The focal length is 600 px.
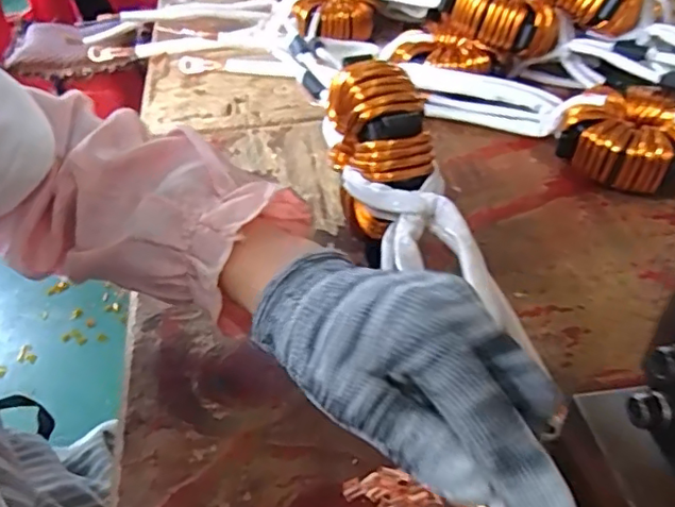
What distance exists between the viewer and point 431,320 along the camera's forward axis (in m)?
0.20

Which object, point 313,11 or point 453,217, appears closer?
point 453,217

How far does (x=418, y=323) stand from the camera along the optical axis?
19.5 cm

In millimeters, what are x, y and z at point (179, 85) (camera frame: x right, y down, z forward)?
(-183, -194, 701)

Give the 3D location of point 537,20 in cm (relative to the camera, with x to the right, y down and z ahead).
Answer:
(19.5, -22.6, 59.2)

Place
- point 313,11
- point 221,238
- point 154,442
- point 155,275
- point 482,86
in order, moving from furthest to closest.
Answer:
1. point 313,11
2. point 482,86
3. point 154,442
4. point 155,275
5. point 221,238

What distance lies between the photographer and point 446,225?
34.7 cm

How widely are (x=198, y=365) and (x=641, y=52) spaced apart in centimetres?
48.1

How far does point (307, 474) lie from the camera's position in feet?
1.04

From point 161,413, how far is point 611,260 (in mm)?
334

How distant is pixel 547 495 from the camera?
0.576 feet

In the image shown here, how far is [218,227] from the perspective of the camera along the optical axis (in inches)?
10.66

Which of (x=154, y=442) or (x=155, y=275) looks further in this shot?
(x=154, y=442)

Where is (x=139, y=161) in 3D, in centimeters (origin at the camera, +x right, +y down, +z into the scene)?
(-10.2, -4.7, 31.1)

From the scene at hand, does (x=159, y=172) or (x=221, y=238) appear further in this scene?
(x=159, y=172)

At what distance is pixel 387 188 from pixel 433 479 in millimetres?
211

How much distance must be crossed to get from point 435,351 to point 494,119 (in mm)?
442

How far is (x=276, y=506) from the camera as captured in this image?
11.95 inches

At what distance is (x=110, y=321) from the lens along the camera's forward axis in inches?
58.99

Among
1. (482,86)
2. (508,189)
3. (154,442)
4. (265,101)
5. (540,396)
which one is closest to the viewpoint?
(540,396)

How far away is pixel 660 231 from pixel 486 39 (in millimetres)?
259

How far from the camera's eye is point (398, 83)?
37.9 cm

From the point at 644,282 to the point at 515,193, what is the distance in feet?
0.43
